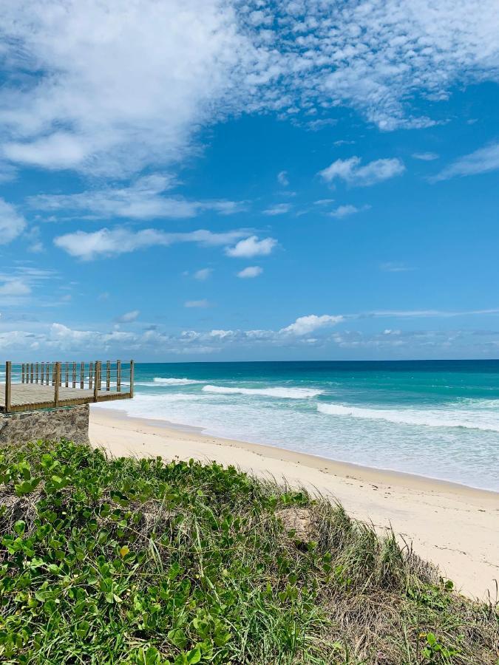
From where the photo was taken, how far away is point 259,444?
18672mm

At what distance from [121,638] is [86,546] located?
88cm

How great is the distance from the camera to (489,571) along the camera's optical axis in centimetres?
717

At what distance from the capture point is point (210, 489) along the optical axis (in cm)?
543

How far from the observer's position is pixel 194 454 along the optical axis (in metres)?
15.2

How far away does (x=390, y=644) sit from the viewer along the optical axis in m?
3.73

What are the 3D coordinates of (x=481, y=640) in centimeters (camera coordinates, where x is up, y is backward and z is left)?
(-253, -392, -191)

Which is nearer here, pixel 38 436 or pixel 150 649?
pixel 150 649

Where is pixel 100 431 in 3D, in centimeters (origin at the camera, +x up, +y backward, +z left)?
(-393, -1902, 592)

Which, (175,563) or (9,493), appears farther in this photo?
(9,493)

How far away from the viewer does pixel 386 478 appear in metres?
13.8

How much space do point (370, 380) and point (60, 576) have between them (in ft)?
215

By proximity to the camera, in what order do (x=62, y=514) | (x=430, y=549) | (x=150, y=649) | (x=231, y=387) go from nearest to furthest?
(x=150, y=649) < (x=62, y=514) < (x=430, y=549) < (x=231, y=387)

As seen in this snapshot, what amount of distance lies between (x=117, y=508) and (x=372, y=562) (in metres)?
2.53

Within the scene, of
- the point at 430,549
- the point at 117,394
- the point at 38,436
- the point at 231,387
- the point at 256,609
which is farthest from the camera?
the point at 231,387

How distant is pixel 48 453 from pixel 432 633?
4.42 meters

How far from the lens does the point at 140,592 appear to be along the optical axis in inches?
145

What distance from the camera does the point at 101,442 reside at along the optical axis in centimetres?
1541

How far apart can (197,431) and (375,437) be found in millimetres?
7922

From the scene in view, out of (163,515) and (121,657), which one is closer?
(121,657)

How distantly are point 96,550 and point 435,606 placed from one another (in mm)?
3027

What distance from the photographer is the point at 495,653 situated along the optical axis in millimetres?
3789

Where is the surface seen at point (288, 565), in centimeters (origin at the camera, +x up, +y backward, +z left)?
(-211, -431, -35)
